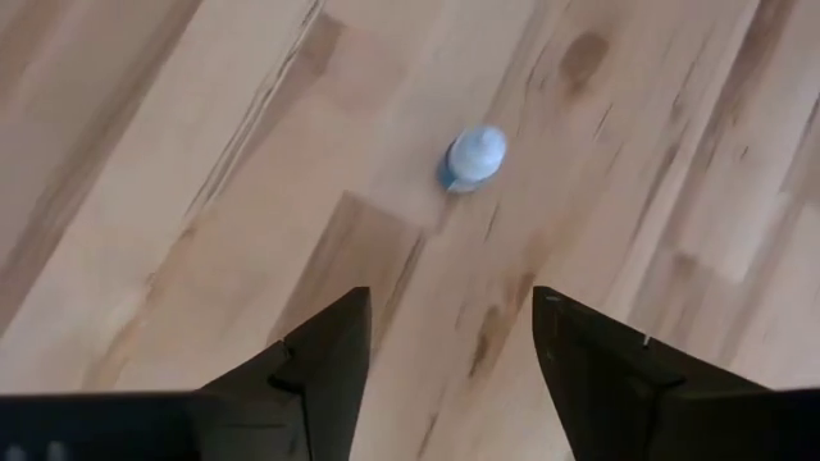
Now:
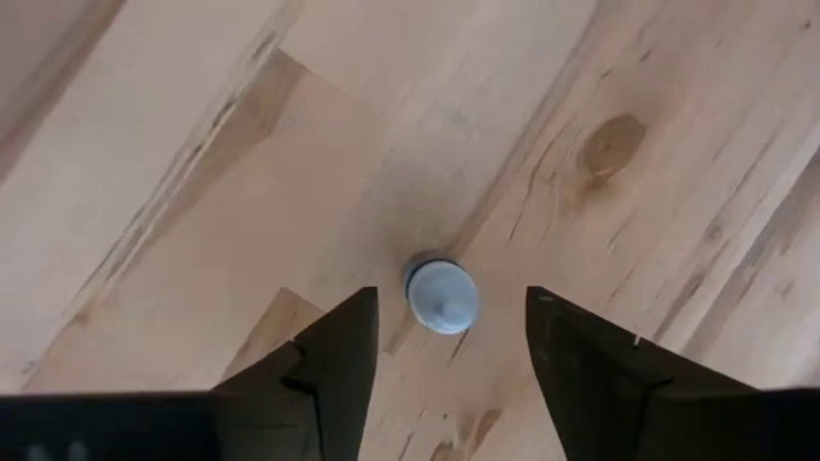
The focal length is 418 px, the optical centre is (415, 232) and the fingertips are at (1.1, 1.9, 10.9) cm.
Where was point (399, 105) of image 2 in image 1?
[418, 43]
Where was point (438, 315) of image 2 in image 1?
[477, 152]
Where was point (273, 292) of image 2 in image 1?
[338, 196]
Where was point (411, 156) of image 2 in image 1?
[433, 79]
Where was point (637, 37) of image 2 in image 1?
out of view
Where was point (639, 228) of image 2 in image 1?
[618, 115]
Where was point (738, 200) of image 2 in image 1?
[690, 86]
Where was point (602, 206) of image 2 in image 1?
[587, 100]
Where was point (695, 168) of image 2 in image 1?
[651, 66]
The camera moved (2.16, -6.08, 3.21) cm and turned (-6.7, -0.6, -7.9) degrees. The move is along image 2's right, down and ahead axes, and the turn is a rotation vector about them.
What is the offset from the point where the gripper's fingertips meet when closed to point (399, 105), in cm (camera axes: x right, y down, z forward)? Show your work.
In image 1: (418, 43)
Lens distortion: small
Without the rotation = (418, 43) rotated by (6.7, 0.6, 7.9) degrees = (454, -17)
Disparity in y = -17 - 105 = -122 px
Pixels from centre = -17 - 232 = -249 px
Depth = (focal length · move down - pixels from centre · move ahead) / disparity = (418 · (-6.08) - (-249) · 3.21) / (-122) = (-2541.44 - (-799.29)) / (-122) = -1742.15 / (-122) = 14.3 cm
Right of the camera = (x - centre x) · depth / focal length = (399 - 415) · 14.3 / 418 = -0.5 cm
Down from the camera = (y - centre y) · depth / focal length = (105 - 232) · 14.3 / 418 = -4.3 cm
From the fingertips = (right, down, depth) - fingertips = (-0.5, -4.3, 14.3) - (1.1, 1.9, 10.9) = (-1.6, -6.2, 3.4) cm
Between the fingers? no
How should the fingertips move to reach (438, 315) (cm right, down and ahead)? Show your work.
In image 1: (477, 152)
Lens distortion: small
Without the rotation = (477, 152) rotated by (6.7, 0.6, 7.9) degrees = (497, 110)
Disparity in y = 110 - 315 = -205 px
Pixels from centre = 110 - 232 = -122 px
Depth = (focal length · move down - pixels from centre · move ahead) / disparity = (418 · (-6.08) - (-122) · 3.21) / (-205) = (-2541.44 - (-391.62)) / (-205) = -2149.82 / (-205) = 10.5 cm
Right of the camera = (x - centre x) · depth / focal length = (438 - 415) · 10.5 / 418 = 0.6 cm
Down from the camera = (y - centre y) · depth / focal length = (315 - 232) · 10.5 / 418 = 2.1 cm
From the fingertips = (right, down, depth) - fingertips = (0.6, 2.1, 10.5) - (1.1, 1.9, 10.9) = (-0.5, 0.2, -0.4) cm
Between the fingers? yes
